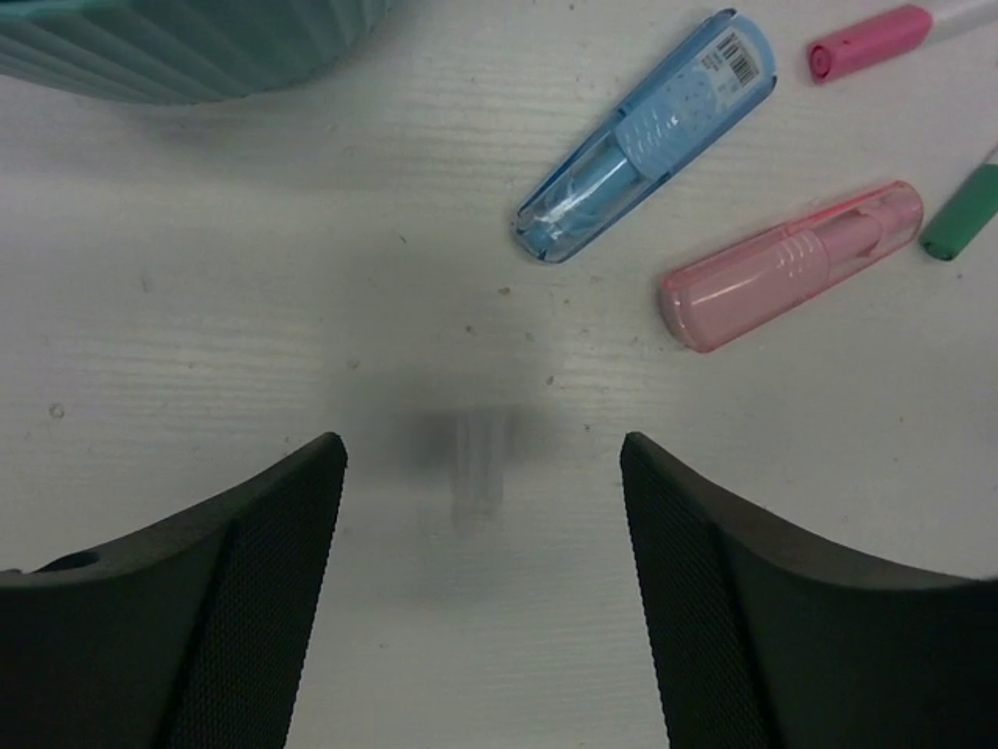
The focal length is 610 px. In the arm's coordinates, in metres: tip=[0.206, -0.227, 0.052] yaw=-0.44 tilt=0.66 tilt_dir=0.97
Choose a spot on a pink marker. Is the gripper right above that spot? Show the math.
Pink marker: at (729, 292)
Spot straight below the gripper: (463, 429)
Error right in the image ≈ 0.078 m
Error up in the image ≈ 0.043 m
Image right, in the arm's axes = (cos(yaw), sin(yaw)) = (cos(-0.44), sin(-0.44)) = (0.905, -0.426)
Image up, in the arm's axes = (-sin(yaw), cos(yaw)) = (0.426, 0.905)
Move = error right · image right + error up · image up = 0.078 · (0.905, -0.426) + 0.043 · (0.426, 0.905) = (0.089, 0.006) m
Target = tip + move = (0.206, -0.227) + (0.089, 0.006) = (0.295, -0.221) m
Length of the move = √(0.089² + 0.006²) = 0.089 m
Lined up (within 0.02 m)? 0.089 ≥ 0.02, so no
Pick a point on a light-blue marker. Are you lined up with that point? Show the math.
Light-blue marker: at (719, 74)
Spot straight below the gripper: (463, 429)
Error right in the image ≈ 0.069 m
Error up in the image ≈ 0.103 m
Image right, in the arm's axes = (cos(yaw), sin(yaw)) = (cos(-0.44), sin(-0.44)) = (0.905, -0.426)
Image up, in the arm's axes = (-sin(yaw), cos(yaw)) = (0.426, 0.905)
Move = error right · image right + error up · image up = 0.069 · (0.905, -0.426) + 0.103 · (0.426, 0.905) = (0.106, 0.064) m
Target = tip + move = (0.206, -0.227) + (0.106, 0.064) = (0.312, -0.163) m
Length of the move = √(0.106² + 0.064²) = 0.124 m
Lined up (within 0.02 m)? 0.124 ≥ 0.02, so no
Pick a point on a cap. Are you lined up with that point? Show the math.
Cap: at (889, 35)
Spot straight below the gripper: (463, 429)
Error right in the image ≈ 0.121 m
Error up in the image ≈ 0.117 m
Image right, in the arm's axes = (cos(yaw), sin(yaw)) = (cos(-0.44), sin(-0.44)) = (0.905, -0.426)
Image up, in the arm's axes = (-sin(yaw), cos(yaw)) = (0.426, 0.905)
Move = error right · image right + error up · image up = 0.121 · (0.905, -0.426) + 0.117 · (0.426, 0.905) = (0.159, 0.054) m
Target = tip + move = (0.206, -0.227) + (0.159, 0.054) = (0.365, -0.173) m
Length of the move = √(0.159² + 0.054²) = 0.168 m
Lined up (within 0.02 m)? 0.168 ≥ 0.02, so no
